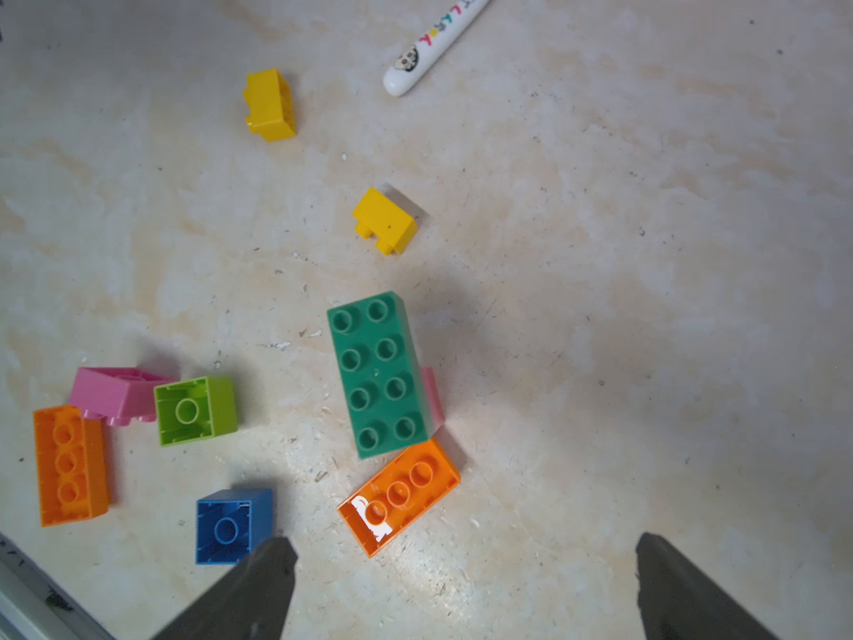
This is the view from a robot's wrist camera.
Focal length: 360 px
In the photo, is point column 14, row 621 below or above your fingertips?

below

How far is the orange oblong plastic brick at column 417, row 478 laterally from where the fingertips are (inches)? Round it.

1 inch to the left

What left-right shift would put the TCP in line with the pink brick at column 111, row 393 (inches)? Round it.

7 inches to the left

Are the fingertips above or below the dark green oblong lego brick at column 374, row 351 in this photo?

below

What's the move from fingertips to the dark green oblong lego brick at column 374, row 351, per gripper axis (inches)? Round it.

2 inches to the left, 0 inches up, 3 inches forward

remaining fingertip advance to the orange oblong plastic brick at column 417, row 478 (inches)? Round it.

3 inches

